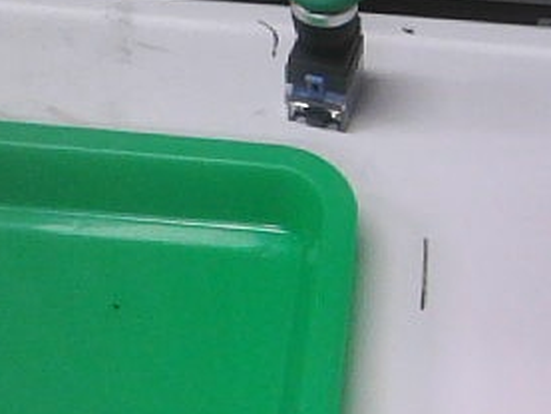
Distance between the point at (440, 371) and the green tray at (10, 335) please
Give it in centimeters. 16.9 cm
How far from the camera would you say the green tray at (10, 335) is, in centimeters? 39.9 cm
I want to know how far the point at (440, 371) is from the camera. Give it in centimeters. 38.2 cm
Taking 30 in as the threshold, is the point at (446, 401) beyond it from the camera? no
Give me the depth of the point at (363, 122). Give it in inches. 18.6 in
